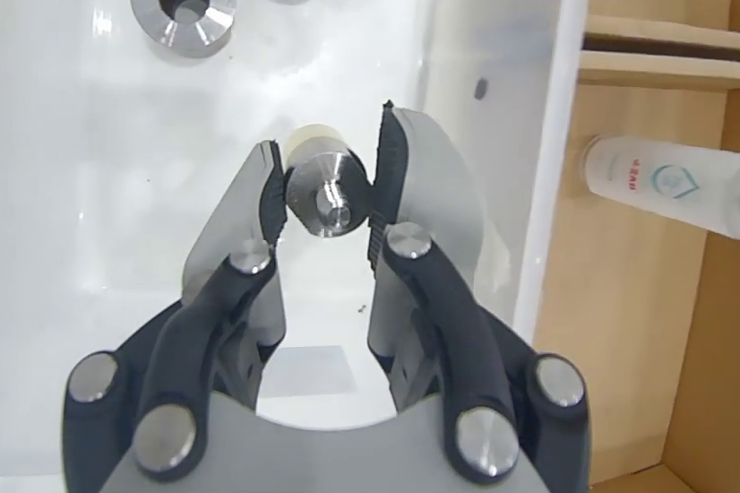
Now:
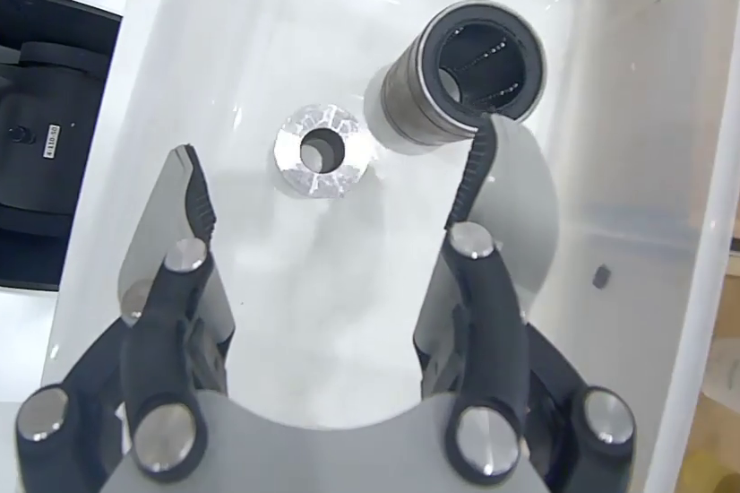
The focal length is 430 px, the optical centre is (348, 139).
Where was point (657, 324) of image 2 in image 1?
[527, 116]
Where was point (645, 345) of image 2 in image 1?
[519, 137]
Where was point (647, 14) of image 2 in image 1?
out of view
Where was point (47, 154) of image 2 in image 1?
out of view
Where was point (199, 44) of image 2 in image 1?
out of view
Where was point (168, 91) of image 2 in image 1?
out of view
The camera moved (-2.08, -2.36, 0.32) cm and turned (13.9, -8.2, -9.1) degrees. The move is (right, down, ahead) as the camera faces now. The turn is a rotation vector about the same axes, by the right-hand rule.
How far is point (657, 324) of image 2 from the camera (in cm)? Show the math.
In image 1: (527, 116)
Lens distortion: too large to triangulate
Estimated depth ≈ 14.3 cm
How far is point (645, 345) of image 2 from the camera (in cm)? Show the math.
In image 1: (519, 137)
Lens distortion: too large to triangulate
Estimated depth ≈ 14.5 cm
